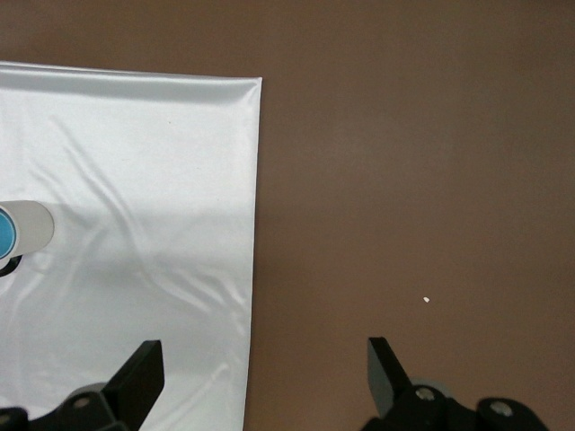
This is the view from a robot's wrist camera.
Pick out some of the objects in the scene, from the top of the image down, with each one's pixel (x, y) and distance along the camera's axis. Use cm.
1. white satin cloth: [146, 181]; 58.5 cm
2. white cup: [26, 226]; 53.9 cm

